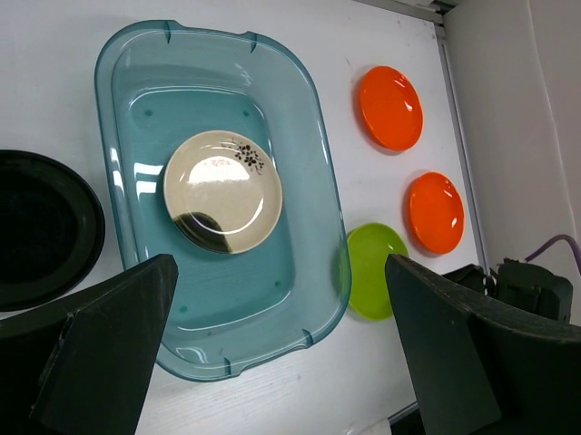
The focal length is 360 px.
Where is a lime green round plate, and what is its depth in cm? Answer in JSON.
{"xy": [372, 242], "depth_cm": 56.7}
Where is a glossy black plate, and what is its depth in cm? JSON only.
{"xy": [51, 212], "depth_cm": 34.3}
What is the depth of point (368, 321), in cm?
55.0
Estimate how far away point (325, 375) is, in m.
0.498
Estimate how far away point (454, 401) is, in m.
0.090
